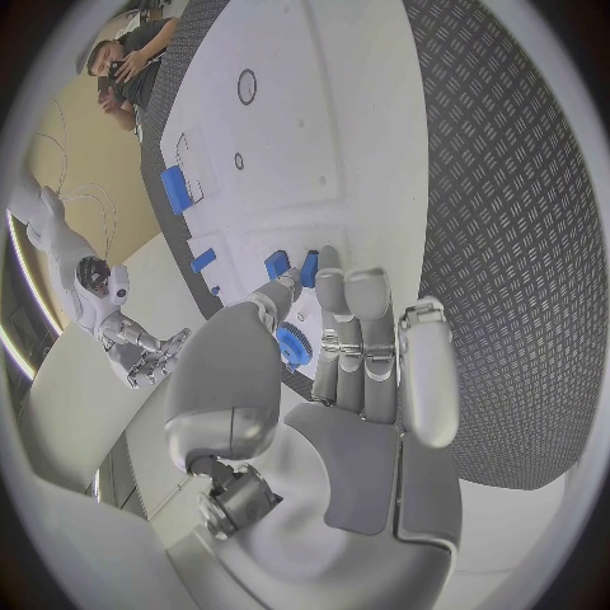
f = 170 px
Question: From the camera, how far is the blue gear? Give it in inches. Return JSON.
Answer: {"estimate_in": 8.5}

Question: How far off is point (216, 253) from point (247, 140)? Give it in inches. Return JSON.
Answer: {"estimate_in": 6.1}

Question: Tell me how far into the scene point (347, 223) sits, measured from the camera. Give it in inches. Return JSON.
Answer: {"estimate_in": 4.3}

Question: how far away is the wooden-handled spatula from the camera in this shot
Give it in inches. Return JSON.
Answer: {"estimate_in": null}

